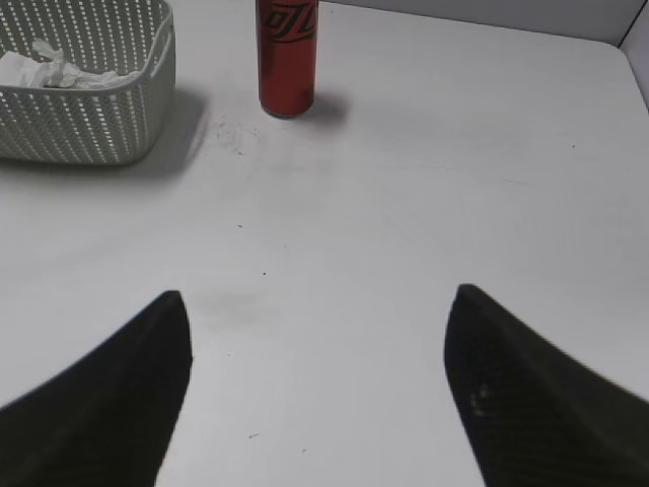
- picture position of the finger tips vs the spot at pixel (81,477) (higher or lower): Higher.
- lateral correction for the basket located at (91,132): 0.17 m left.
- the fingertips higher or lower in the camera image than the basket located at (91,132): Lower.
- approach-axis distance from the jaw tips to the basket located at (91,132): 0.28 m.
